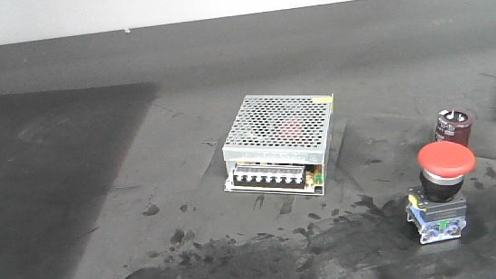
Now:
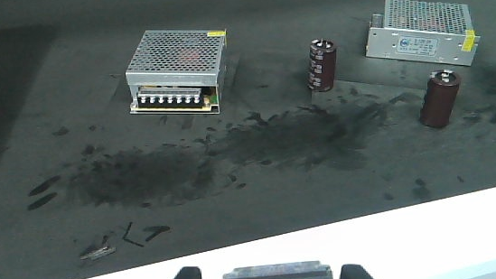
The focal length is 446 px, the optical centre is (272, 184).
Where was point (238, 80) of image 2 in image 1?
[345, 152]
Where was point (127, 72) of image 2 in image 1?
[224, 147]
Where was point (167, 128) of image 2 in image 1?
[264, 212]
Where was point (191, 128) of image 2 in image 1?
[291, 214]
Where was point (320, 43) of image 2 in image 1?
[450, 115]
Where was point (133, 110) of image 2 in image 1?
[228, 188]
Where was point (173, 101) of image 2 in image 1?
[272, 180]
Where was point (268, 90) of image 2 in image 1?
[382, 167]
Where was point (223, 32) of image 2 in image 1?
[330, 98]
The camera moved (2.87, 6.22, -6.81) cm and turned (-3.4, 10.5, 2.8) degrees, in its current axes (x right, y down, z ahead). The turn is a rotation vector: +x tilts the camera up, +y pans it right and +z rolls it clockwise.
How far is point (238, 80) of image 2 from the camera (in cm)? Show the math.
Same point in image 1: (345, 152)
Lens distortion: small
Without the rotation = (345, 152) rotated by (3.4, -10.5, -2.8) degrees = (261, 124)
Shift in y = 124 - 80 = 44 px
Pixels from centre = 124 - 184 = -60 px
Depth = (focal length * move down - pixels from centre * move ahead) / shift = (446 * 6.22 - (-60) * (-6.81)) / 44 = (2774.12 - 408.6) / 44 = 2365.52 / 44 = 53.8 cm
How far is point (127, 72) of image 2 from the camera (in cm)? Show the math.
Same point in image 1: (224, 147)
Lens distortion: small
Without the rotation = (224, 147) rotated by (3.4, -10.5, -2.8) degrees = (136, 123)
Shift in y = 123 - 72 = 51 px
Pixels from centre = 123 - 184 = -61 px
Depth = (focal length * move down - pixels from centre * move ahead) / shift = (446 * 6.22 - (-61) * (-6.81)) / 51 = (2774.12 - 415.41) / 51 = 2358.71 / 51 = 46.2 cm
